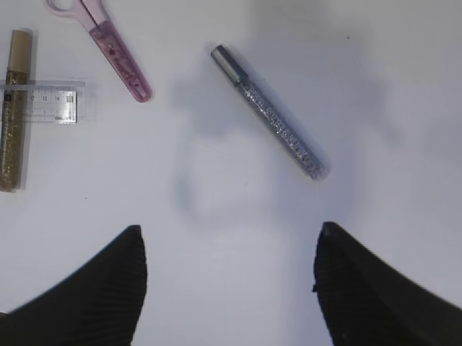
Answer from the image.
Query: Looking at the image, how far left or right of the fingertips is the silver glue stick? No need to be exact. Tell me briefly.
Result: 0.04 m right, more or less.
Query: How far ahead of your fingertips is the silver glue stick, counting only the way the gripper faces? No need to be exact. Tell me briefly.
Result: Approx. 0.16 m.
